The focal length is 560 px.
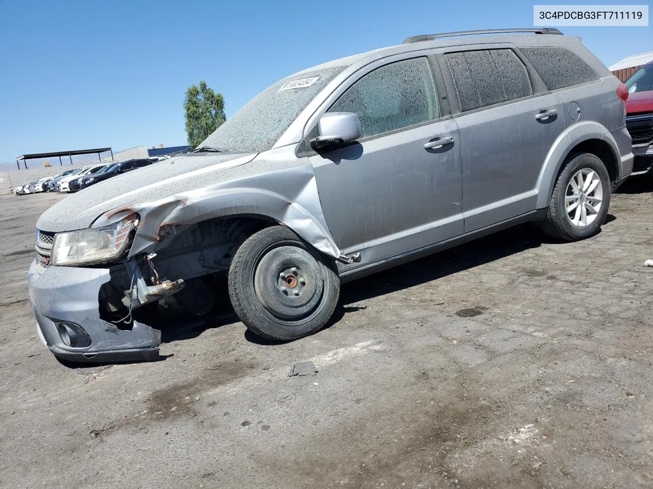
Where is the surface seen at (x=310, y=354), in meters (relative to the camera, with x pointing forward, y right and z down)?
(3.59, -0.10, 0.70)

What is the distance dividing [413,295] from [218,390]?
1930 millimetres

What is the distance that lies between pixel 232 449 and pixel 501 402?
129 cm

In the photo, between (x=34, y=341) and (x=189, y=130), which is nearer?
(x=34, y=341)

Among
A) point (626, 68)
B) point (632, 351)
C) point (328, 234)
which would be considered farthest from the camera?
point (626, 68)

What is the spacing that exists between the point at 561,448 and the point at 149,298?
2404 millimetres

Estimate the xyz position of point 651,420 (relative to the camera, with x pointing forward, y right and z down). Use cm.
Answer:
(239, 139, 75)

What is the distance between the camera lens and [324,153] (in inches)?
154

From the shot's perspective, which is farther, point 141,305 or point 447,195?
point 447,195

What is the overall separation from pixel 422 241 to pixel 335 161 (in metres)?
0.96

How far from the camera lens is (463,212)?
449 centimetres

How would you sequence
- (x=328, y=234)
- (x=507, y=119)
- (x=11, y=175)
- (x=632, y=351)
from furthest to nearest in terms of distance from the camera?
(x=11, y=175) → (x=507, y=119) → (x=328, y=234) → (x=632, y=351)

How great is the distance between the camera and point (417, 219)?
427cm

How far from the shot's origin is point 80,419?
3.10 metres

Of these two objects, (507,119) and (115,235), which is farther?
(507,119)

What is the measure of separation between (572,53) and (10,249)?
9622 millimetres

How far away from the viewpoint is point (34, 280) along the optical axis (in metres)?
3.60

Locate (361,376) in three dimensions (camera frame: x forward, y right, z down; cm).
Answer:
(316, 20, 74)

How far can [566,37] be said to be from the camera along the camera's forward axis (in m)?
5.41

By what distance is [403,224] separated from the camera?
421 cm

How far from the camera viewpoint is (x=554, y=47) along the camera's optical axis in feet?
17.1

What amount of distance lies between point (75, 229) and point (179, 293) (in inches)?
41.2

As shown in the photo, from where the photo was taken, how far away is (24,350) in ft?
14.3
